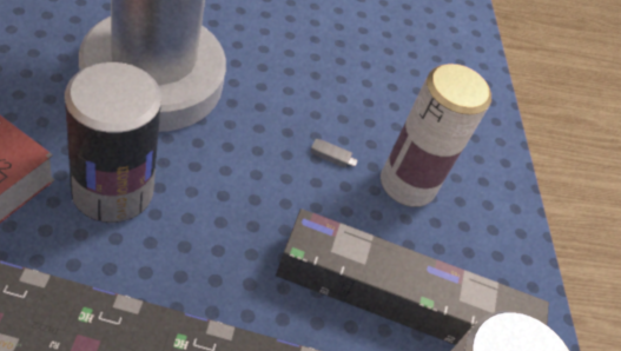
1. From the camera's point of view, how much farther is the plug located at (332, 153) than the box located at (395, 280)? Measure in millimetres. Format: JSON
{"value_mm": 102}
2. In this image, which is closer: the spot at (80, 209) or the can located at (112, 140)? Format: JSON
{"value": "can located at (112, 140)"}
3. Find the distance between the plug located at (332, 153) and the spot at (67, 286). Measure in millimetres. Format: JSON
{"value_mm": 273}
4. how far is it the box located at (395, 280) to the can located at (112, 140)
Measure in millimetres. Format: JSON
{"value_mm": 235}
5. Between the spot at (394, 106) and the spot at (80, 209), how far is it? Measure in millimetres. Format: JSON
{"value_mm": 323}
